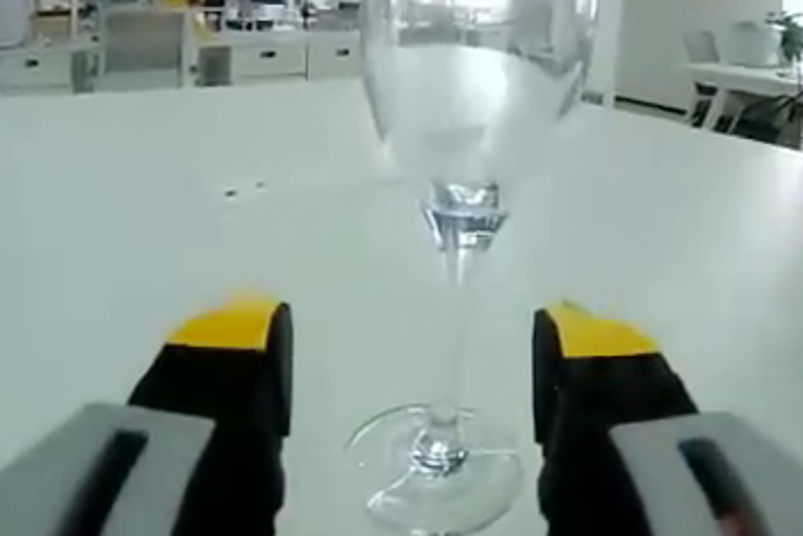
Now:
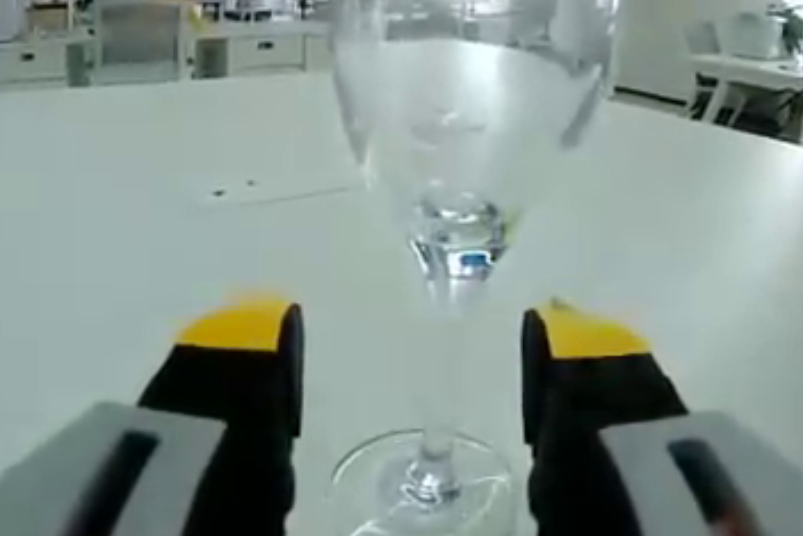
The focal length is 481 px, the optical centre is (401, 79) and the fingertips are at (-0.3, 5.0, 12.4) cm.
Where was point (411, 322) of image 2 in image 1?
[421, 299]
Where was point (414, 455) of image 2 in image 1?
[422, 424]
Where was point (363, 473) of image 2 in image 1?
[376, 443]
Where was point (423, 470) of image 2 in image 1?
[431, 437]
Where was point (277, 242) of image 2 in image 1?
[286, 238]
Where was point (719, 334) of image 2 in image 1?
[714, 324]
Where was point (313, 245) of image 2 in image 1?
[321, 239]
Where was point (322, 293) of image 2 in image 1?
[331, 281]
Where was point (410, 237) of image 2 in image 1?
[425, 208]
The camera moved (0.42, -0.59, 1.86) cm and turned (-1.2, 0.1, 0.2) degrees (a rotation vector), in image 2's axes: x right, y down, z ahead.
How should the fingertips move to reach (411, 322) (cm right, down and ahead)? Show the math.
Same point in image 1: (421, 299)
Lens distortion: too large to triangulate
Depth ≈ 23.6 cm
Right of the camera ≈ 0.5 cm
Down from the camera ≈ 13.1 cm
Offset = (right, down, depth) - fingertips = (0.5, 13.1, 23.6) - (-0.3, 5.0, 12.4) = (0.8, 8.1, 11.2) cm
Between the fingers? no
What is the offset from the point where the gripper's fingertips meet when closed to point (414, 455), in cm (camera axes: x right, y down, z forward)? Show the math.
Same point in image 1: (422, 424)
Lens distortion: too large to triangulate
Depth ≈ 14.5 cm
Right of the camera ≈ 0.5 cm
Down from the camera ≈ 14.6 cm
Offset = (right, down, depth) - fingertips = (0.5, 14.6, 14.5) - (-0.3, 5.0, 12.4) = (0.8, 9.6, 2.1) cm
Between the fingers? no
